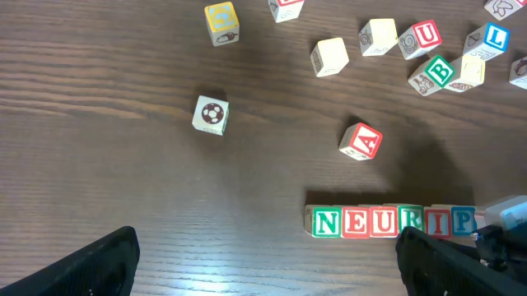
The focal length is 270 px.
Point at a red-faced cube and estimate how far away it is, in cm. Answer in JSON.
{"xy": [356, 229], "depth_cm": 26.6}
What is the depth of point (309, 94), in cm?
31.1
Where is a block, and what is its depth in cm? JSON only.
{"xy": [220, 13], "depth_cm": 27.8}
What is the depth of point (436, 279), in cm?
7.0
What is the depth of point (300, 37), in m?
0.320
